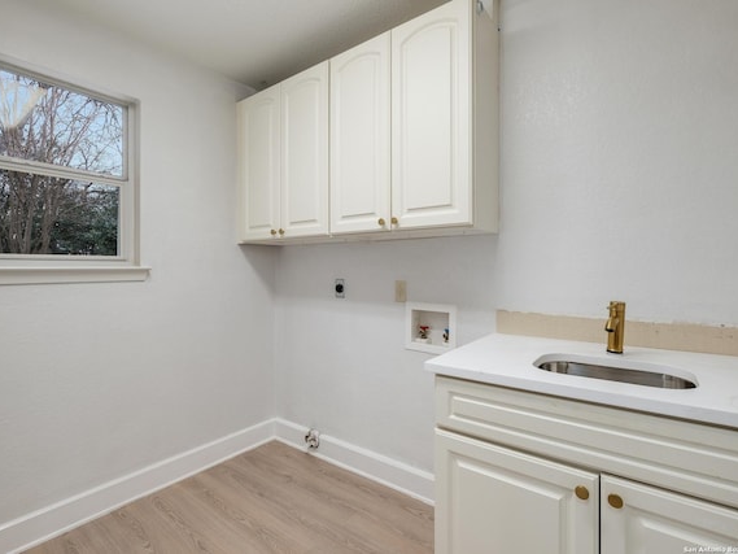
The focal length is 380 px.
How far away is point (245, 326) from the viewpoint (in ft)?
8.55

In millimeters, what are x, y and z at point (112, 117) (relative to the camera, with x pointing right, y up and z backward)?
(-1378, 858, -2074)

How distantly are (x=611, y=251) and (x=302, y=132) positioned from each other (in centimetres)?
162

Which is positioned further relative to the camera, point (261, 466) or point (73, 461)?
point (261, 466)

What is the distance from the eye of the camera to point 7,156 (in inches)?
68.3

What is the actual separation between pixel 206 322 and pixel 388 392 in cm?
121

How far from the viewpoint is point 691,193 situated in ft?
4.38

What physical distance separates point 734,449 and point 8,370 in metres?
2.55

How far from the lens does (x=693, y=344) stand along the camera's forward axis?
1.34 meters

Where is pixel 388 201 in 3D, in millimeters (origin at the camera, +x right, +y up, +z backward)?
(91, 344, -1727)

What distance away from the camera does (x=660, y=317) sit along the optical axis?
1.40 meters

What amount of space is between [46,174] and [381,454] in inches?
87.9

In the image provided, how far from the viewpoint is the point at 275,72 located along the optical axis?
7.94 ft

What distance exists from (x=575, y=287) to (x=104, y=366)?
90.5 inches

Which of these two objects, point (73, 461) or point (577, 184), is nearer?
point (577, 184)

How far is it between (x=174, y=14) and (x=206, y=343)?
1768mm

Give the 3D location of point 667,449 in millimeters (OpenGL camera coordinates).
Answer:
(721, -417, -890)

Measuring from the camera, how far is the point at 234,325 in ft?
8.33

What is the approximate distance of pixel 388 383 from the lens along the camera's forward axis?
7.05 ft

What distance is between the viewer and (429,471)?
197 centimetres

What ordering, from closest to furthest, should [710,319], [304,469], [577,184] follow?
[710,319]
[577,184]
[304,469]

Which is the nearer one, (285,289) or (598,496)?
(598,496)

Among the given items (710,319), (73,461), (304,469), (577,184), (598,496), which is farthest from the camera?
(304,469)
